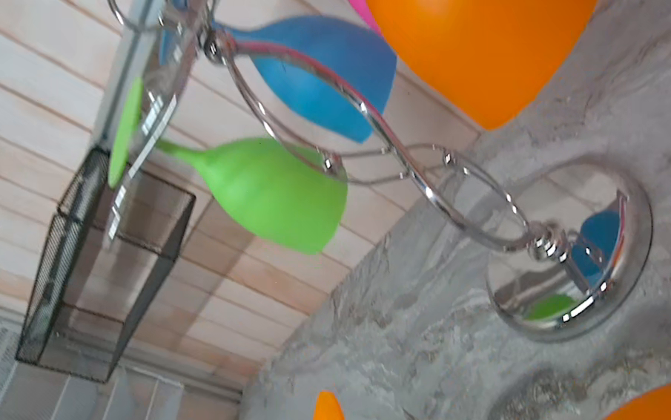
- Pixel 317,291 to pixel 71,78, how far?
(1) 106 mm
(2) 909 mm
(3) 444 mm
(4) 217 mm
- (3)
- What's the depth to pixel 71,78?
(1) 629 mm
(2) 903 mm
(3) 1295 mm
- (1)
- checking depth order, pixel 437,253 or pixel 18,274 nearer the camera?
(1) pixel 437,253
(2) pixel 18,274
- (1)
- Need depth of pixel 295,311 from the camera.
(1) 873 mm
(2) 1492 mm
- (1)
- Measure the straight-line distance from pixel 453,273 to pixel 655,375.
(1) 250 mm
(2) 448 mm
(3) 139 mm
- (1)
- What's the distance to pixel 453,273 from the camera position?
(1) 1318 mm
(2) 538 mm
(3) 2064 mm
(4) 842 mm
- (2)
